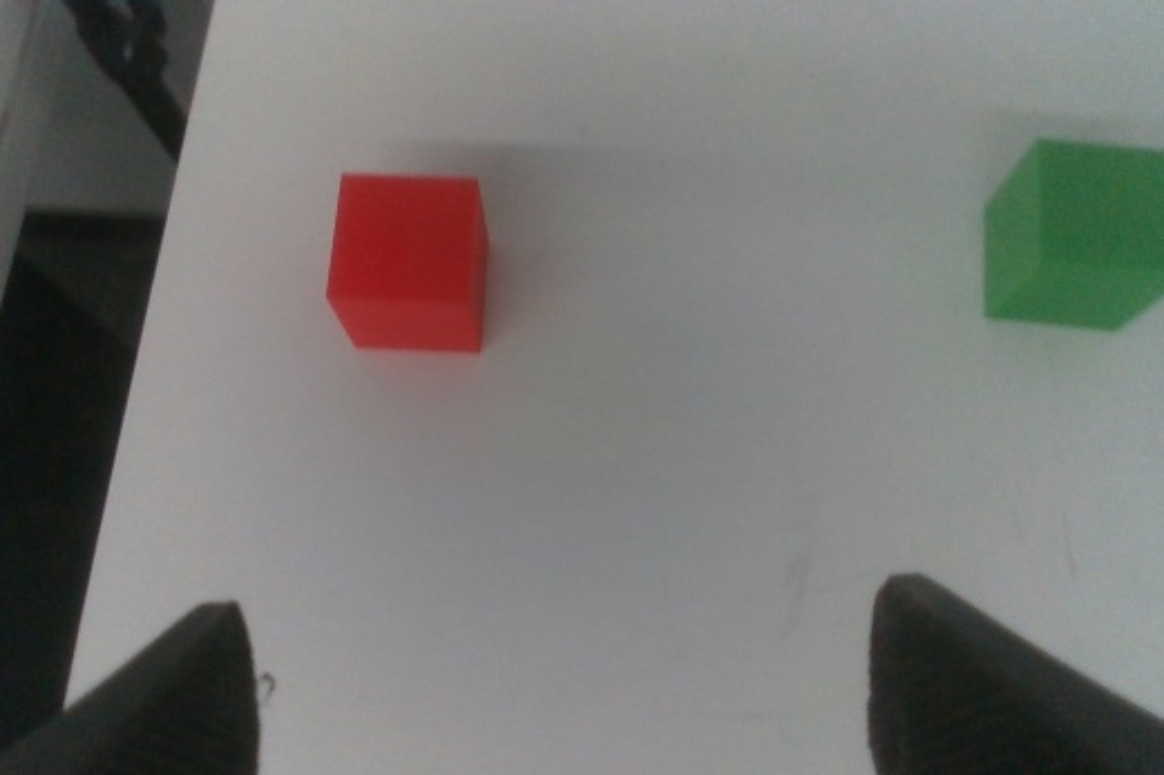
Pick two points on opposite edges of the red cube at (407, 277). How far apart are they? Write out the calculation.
Real size ≈ 6.5 cm
Endpoints: (405, 349), (411, 177)
Size in pixels = sqrt((411 - 405)^2 + (349 - 177)^2) = 172 px
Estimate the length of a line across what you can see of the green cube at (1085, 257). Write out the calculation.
Real size ≈ 6.8 cm
Endpoints: (1085, 144), (1085, 327)
Size in pixels = 327 - 144 = 183 px
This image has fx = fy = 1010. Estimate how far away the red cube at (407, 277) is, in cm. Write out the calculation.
Depth = focal length * real size / size in pixels = 1010 * 6.5 / 172 = 38.2 cm
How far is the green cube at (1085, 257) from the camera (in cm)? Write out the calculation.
Depth = focal length * real size / size in pixels = 1010 * 6.8 / 183 = 37.5 cm
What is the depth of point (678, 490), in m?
0.376
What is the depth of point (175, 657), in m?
0.099
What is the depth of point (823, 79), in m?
0.426
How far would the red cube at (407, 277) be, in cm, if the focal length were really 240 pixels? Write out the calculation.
Depth = focal length * real size / size in pixels = 240 * 6.5 / 172 = 9.1 cm
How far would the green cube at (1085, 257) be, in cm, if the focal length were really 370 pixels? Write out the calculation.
Depth = focal length * real size / size in pixels = 370 * 6.8 / 183 = 13.7 cm
